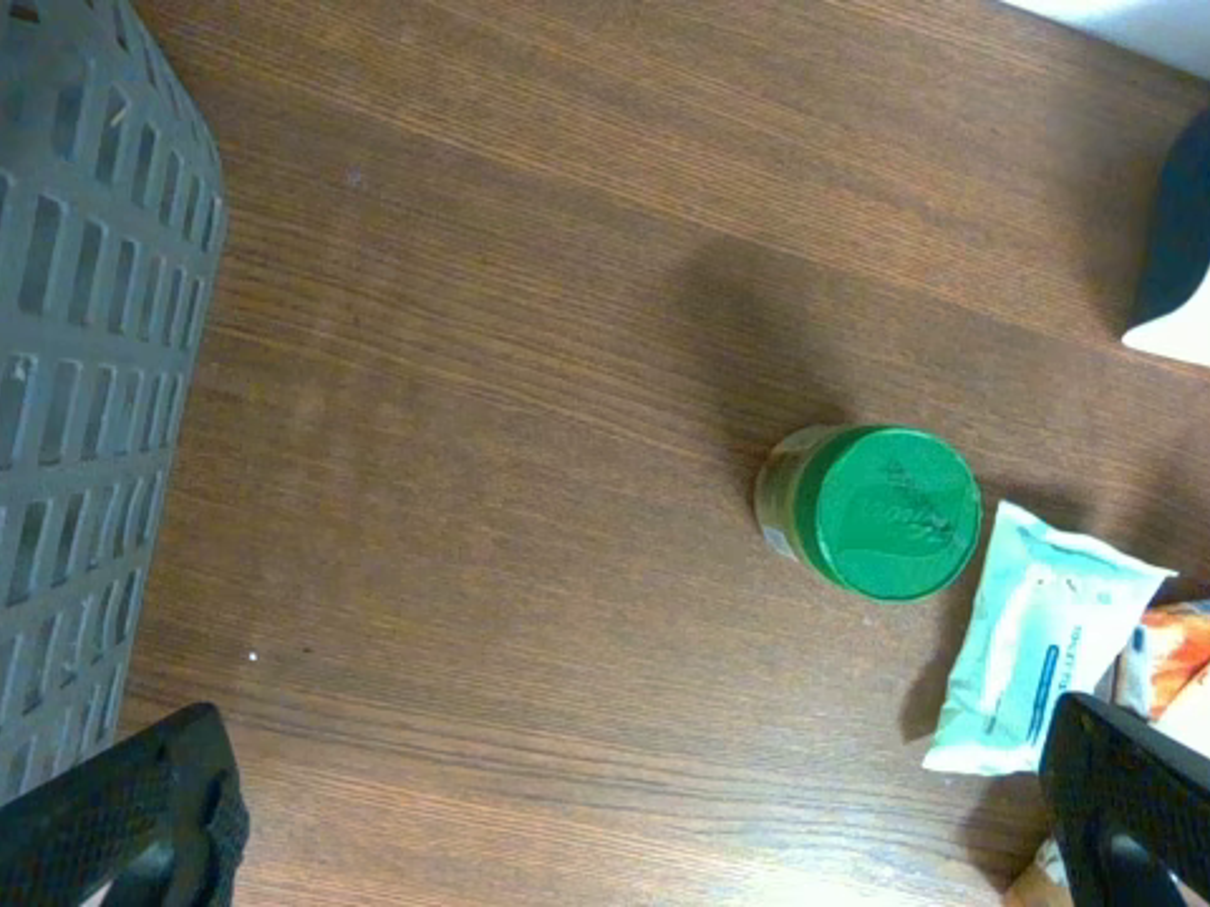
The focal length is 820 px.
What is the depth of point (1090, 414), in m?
0.41
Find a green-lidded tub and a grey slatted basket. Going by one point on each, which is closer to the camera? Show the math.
Green-lidded tub: at (863, 487), depth ~ 29.7 cm
Grey slatted basket: at (34, 225), depth ~ 18.4 cm
Comparison: 18.4 < 29.7
Answer: grey slatted basket
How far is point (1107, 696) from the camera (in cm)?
39.9
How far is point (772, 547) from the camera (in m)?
0.38
